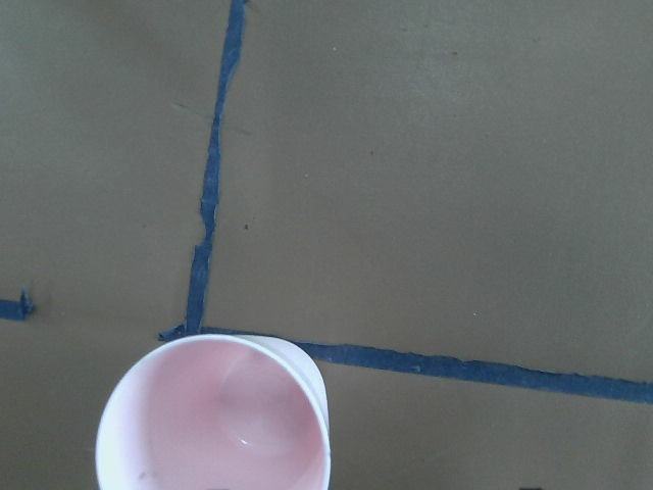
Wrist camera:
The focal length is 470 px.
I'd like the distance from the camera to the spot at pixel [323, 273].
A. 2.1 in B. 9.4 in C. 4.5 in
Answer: B
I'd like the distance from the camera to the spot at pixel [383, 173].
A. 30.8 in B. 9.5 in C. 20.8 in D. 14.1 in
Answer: B
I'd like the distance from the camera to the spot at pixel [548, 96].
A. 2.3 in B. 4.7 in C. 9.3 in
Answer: C
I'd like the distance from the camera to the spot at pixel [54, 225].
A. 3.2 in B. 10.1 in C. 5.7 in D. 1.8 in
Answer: B
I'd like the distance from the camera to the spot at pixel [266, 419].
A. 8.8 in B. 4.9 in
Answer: A
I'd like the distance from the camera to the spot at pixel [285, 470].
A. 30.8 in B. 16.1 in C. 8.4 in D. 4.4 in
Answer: C
